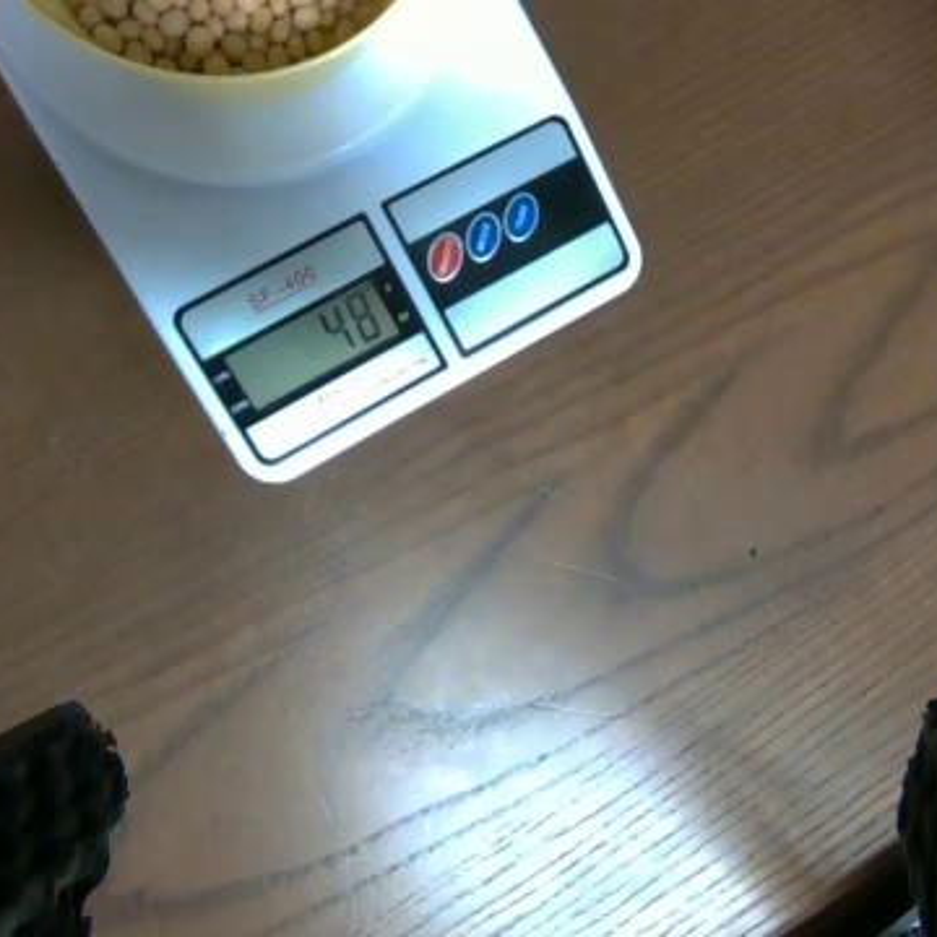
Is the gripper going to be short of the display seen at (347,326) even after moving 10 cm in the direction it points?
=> Yes
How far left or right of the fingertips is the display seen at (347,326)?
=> Looks like 5.5 cm left.
